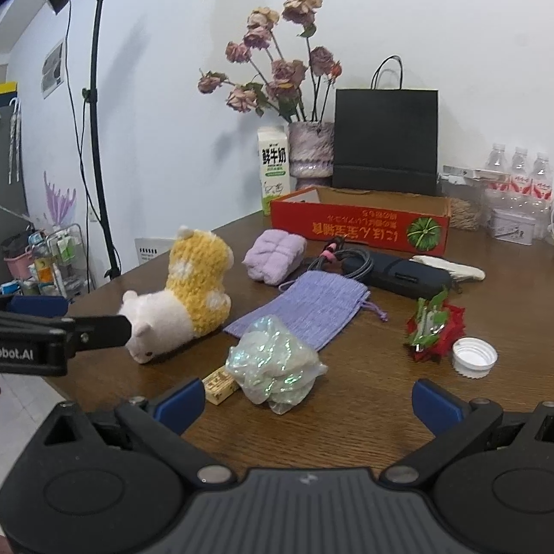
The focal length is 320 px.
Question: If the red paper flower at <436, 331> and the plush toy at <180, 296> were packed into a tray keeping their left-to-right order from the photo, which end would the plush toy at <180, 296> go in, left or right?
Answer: Left.

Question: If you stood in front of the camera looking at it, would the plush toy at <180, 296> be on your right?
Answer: Yes.

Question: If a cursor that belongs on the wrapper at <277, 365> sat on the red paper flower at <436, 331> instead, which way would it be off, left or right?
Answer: Right.

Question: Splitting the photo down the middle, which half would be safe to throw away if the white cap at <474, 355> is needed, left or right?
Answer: Left.

